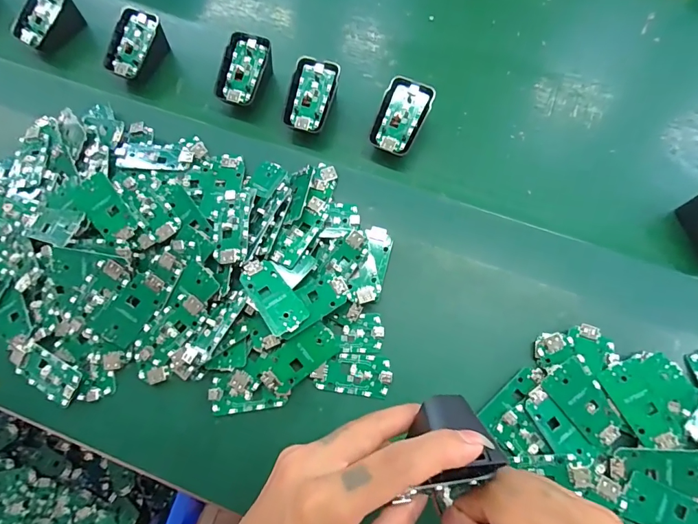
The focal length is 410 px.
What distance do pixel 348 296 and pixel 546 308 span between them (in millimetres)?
166

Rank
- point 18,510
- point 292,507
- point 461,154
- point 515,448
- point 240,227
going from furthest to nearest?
point 18,510
point 461,154
point 240,227
point 515,448
point 292,507

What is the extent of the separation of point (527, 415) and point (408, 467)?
169mm

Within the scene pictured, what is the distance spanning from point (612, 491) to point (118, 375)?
1.255ft

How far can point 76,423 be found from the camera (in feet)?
1.08

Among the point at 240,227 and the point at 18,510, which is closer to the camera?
the point at 240,227

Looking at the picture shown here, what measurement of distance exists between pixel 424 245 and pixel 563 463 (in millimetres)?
194

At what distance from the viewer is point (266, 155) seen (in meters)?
0.40

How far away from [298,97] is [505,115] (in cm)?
21.0

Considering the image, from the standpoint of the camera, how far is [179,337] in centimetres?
33.6

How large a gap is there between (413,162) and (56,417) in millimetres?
372

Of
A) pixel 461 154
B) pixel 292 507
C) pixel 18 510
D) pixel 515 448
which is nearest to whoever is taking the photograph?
pixel 292 507

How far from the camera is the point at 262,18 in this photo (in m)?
0.47

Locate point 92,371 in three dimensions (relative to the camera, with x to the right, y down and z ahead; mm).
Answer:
(-206, 88, 338)

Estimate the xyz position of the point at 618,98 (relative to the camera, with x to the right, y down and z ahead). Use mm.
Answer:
(280, -169, 419)

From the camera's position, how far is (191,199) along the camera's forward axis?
0.36 meters

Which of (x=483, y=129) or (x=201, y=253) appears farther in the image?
(x=483, y=129)

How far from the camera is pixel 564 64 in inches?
17.09

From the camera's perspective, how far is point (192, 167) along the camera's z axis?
379mm

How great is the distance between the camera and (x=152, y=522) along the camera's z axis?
23.55 inches

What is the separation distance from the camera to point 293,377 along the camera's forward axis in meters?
0.33

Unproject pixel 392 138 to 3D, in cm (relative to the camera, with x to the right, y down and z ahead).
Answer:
(4.1, -11.5, 38.3)

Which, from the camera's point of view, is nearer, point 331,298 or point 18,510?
point 331,298
